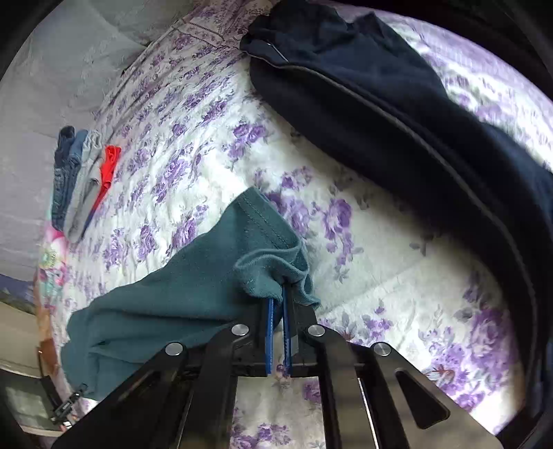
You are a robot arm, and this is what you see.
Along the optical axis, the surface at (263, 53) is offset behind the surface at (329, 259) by 7 centimeters.
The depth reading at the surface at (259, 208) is 13 centimeters.
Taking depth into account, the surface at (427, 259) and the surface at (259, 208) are 10 centimeters apart.
